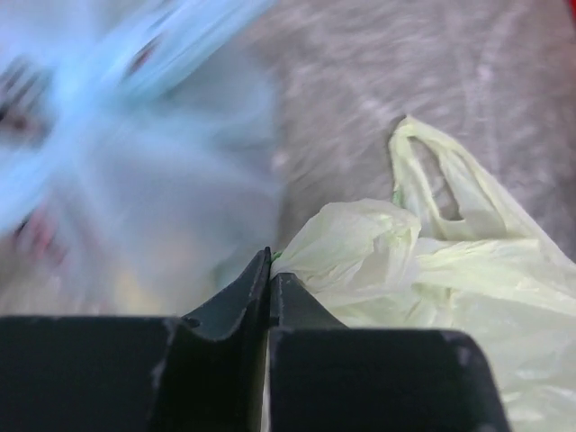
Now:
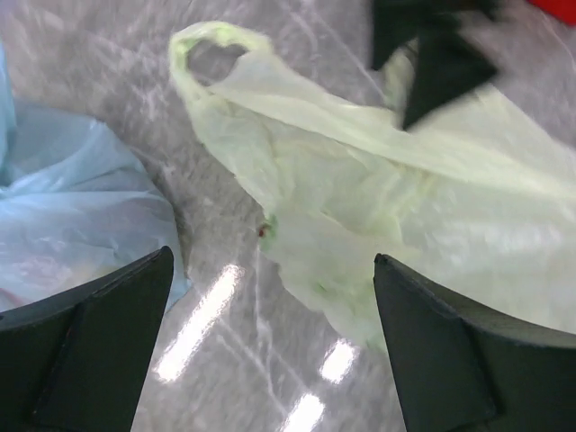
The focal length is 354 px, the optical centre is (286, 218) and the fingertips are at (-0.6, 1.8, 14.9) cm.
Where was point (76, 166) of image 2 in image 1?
[239, 130]
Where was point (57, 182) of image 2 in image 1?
[217, 139]
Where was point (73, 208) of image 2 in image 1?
[215, 174]
